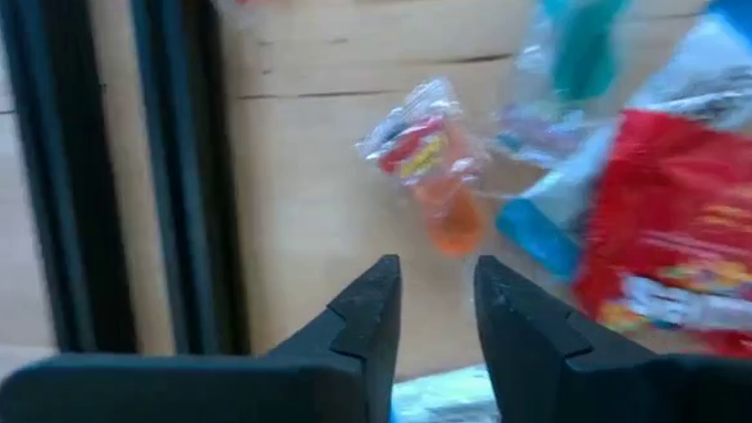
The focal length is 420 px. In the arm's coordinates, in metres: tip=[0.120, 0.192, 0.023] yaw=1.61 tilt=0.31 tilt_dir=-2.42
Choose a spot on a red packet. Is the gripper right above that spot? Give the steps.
Red packet: at (709, 246)
Going straight down, the gripper lands at: (453, 248)
Gap right in the picture ≈ 0.074 m
Gap up in the picture ≈ 0.005 m
Picture right, in the arm's axes = (cos(yaw), sin(yaw)) = (cos(1.61), sin(1.61)) = (-0.039, 0.999)
Picture up, in the arm's axes = (-sin(yaw), cos(yaw)) = (-0.999, -0.039)
Move = gap right · picture right + gap up · picture up = 0.074 · (-0.039, 0.999) + 0.005 · (-0.999, -0.039) = (-0.008, 0.074) m
New position = tip + move = (0.120, 0.192) + (-0.008, 0.074) = (0.112, 0.266) m
Length of the move = √((-0.008)² + 0.074²) = 0.074 m
Lined up (within 0.02 m)? 0.074 ≥ 0.02, so no
